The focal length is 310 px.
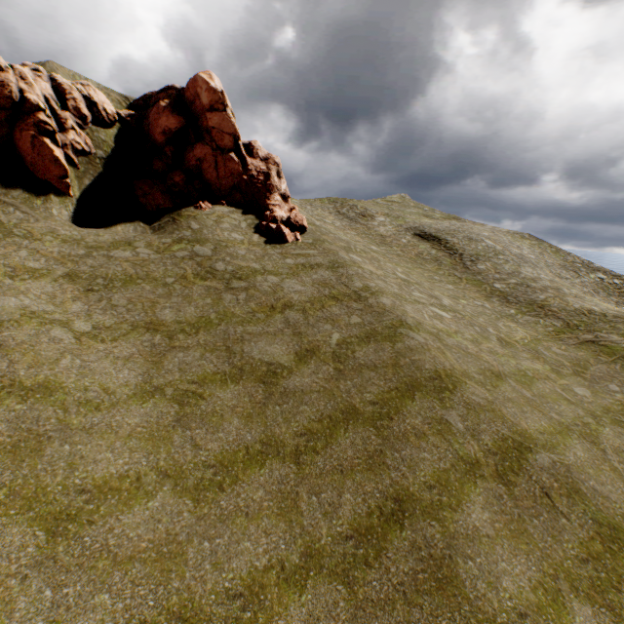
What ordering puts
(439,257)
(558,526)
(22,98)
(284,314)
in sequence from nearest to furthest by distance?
(558,526) < (284,314) < (22,98) < (439,257)

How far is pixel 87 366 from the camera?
10516 mm

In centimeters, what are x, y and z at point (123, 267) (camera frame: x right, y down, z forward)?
(-912, -214, 1508)

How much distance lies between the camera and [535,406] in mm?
14031

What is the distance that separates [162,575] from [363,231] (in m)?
36.9

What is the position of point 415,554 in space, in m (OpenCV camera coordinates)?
(2.71, 6.32, 8.13)

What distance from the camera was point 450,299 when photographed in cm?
2427

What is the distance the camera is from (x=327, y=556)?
26.2ft

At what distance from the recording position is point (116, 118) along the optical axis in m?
21.0

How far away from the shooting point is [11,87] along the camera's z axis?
15.4m

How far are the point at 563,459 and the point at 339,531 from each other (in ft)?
29.1

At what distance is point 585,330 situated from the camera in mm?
22859

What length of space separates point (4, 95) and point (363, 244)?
91.4 feet

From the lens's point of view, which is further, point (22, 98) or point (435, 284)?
point (435, 284)

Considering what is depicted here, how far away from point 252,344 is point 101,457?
20.6 feet

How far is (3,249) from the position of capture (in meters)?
13.2

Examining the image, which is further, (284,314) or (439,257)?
(439,257)

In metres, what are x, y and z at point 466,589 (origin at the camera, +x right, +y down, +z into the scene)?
(3.76, 6.75, 7.59)

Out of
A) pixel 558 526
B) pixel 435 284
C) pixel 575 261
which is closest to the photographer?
pixel 558 526

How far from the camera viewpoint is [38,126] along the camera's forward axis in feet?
53.0

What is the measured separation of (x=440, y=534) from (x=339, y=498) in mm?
2808

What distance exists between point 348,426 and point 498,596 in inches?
216

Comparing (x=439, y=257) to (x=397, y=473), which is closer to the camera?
(x=397, y=473)
